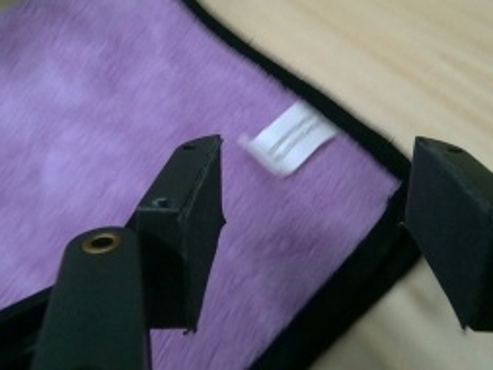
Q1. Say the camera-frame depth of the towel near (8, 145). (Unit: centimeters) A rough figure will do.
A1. 16 cm from the camera.

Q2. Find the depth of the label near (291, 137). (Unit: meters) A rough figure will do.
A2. The label near (291, 137) sits about 0.15 m away.

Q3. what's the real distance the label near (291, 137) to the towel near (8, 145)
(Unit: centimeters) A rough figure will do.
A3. About 11 cm.

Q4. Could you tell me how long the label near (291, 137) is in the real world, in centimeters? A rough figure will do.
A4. Around 3 cm long.

